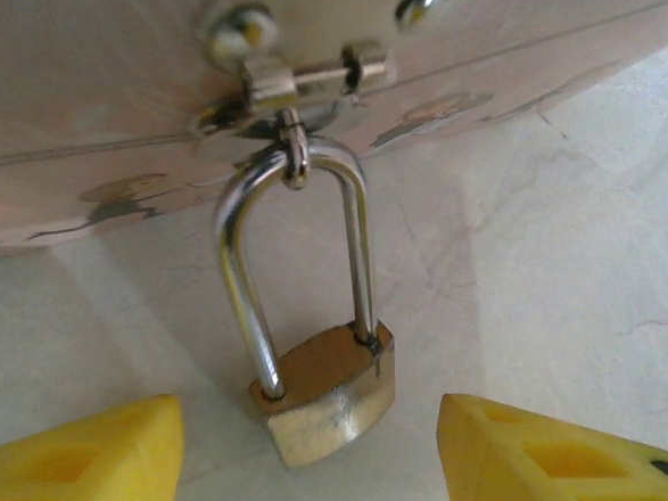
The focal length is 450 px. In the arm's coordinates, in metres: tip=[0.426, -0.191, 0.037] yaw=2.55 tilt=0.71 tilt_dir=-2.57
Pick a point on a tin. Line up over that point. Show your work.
Tin: pixel (121, 79)
Spot straight below the gripper: (310, 420)
Error right in the image ≈ -0.036 m
Error up in the image ≈ 0.041 m
Image right, in the arm's axes = (cos(yaw), sin(yaw)) = (cos(2.55), sin(2.55)) = (-0.830, 0.558)
Image up, in the arm's axes = (-sin(yaw), cos(yaw)) = (-0.558, -0.830)
Move = error right × image right + error up × image up = -0.036 × (-0.830, 0.558) + 0.041 × (-0.558, -0.830) = (0.007, -0.054) m
Goal = tip + move = (0.426, -0.191) + (0.007, -0.054) = (0.433, -0.245) m
Length of the move = √(0.007² + (-0.054)²) = 0.054 m
Lined up to begin with (within 0.02 m)? 0.054 ≥ 0.02, so no
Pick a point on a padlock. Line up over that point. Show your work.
Padlock: pixel (330, 392)
Spot straight below the gripper: (310, 420)
Error right in the image ≈ 0.002 m
Error up in the image ≈ 0.006 m
Image right, in the arm's axes = (cos(yaw), sin(yaw)) = (cos(2.55), sin(2.55)) = (-0.830, 0.558)
Image up, in the arm's axes = (-sin(yaw), cos(yaw)) = (-0.558, -0.830)
Move = error right × image right + error up × image up = 0.002 × (-0.830, 0.558) + 0.006 × (-0.558, -0.830) = (-0.005, -0.004) m
Goal = tip + move = (0.426, -0.191) + (-0.005, -0.004) = (0.421, -0.195) m
Length of the move = √((-0.005)² + (-0.004)²) = 0.006 m
Lined up to begin with (within 0.02 m)? 0.006 < 0.02, so yes
